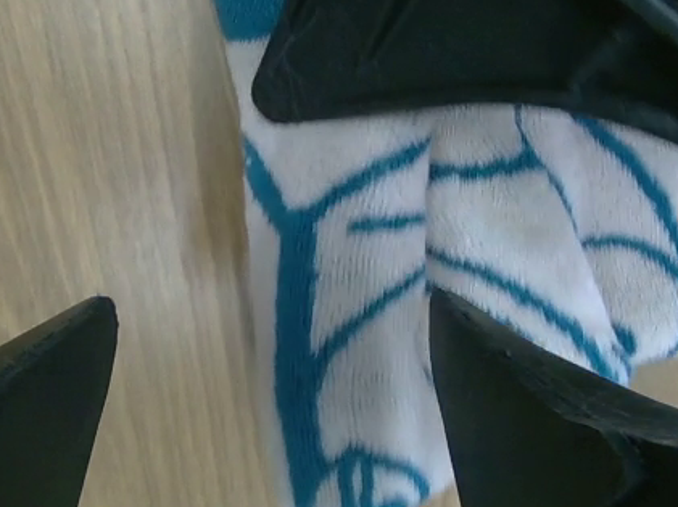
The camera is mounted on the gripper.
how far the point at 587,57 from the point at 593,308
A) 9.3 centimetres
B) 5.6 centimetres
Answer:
A)
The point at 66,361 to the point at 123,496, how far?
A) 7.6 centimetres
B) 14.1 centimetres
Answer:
B)
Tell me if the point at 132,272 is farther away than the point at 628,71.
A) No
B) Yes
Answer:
B)
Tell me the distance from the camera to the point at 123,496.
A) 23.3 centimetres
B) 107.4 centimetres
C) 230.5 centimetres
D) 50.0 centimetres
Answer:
A)
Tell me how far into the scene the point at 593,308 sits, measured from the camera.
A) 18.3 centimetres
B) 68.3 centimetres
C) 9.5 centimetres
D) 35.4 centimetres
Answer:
A)
